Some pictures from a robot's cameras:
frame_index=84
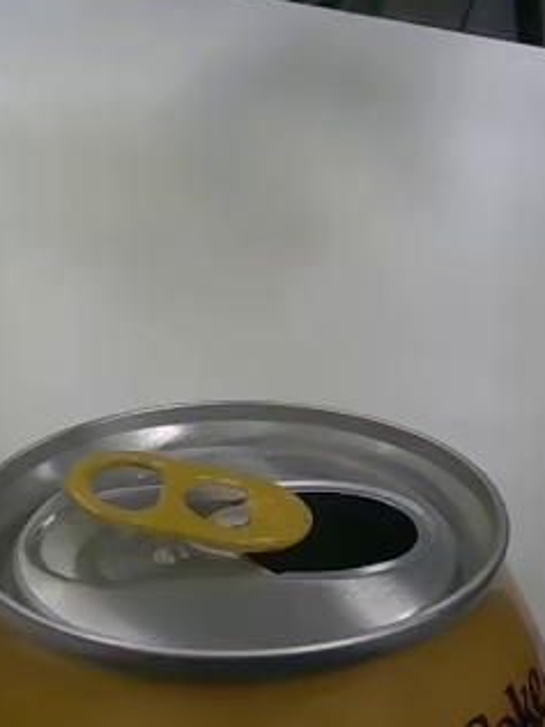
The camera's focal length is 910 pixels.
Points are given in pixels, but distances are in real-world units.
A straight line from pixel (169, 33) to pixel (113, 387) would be 49.3 cm long.
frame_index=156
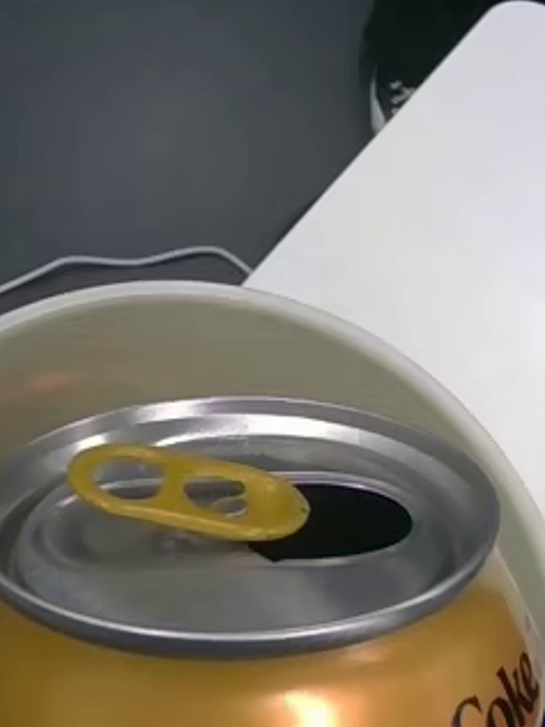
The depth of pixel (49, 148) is 141.3 cm.
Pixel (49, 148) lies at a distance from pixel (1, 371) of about 124.7 cm.
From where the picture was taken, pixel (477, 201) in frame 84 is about 53.8 cm away.
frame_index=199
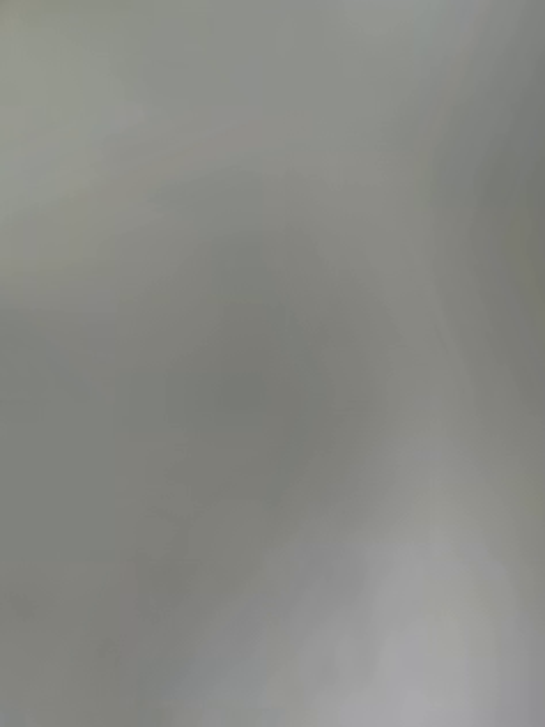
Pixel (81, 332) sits 43.1 cm from the camera.
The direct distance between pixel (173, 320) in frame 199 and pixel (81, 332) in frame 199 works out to 4.4 cm.
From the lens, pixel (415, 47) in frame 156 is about 134.7 cm away.
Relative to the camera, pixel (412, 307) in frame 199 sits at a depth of 44.2 cm.
